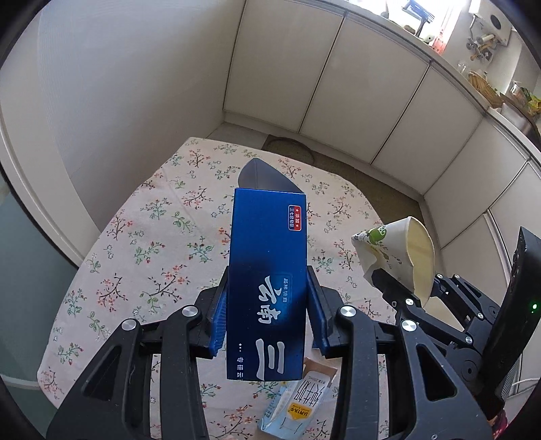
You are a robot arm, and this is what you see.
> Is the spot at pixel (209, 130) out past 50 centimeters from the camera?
yep
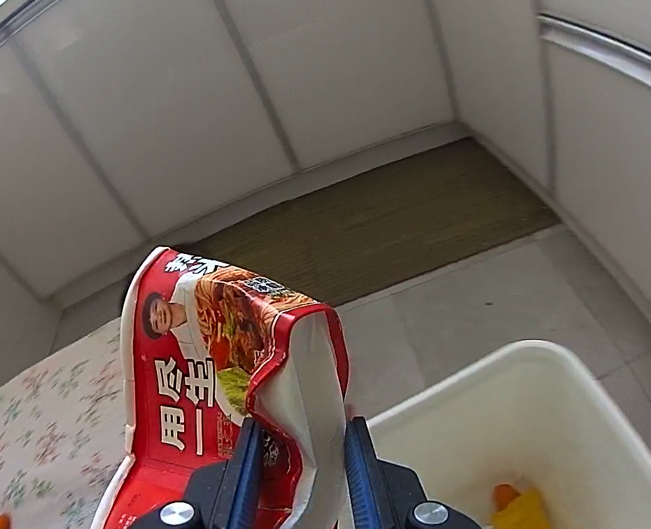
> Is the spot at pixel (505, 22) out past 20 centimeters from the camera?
yep
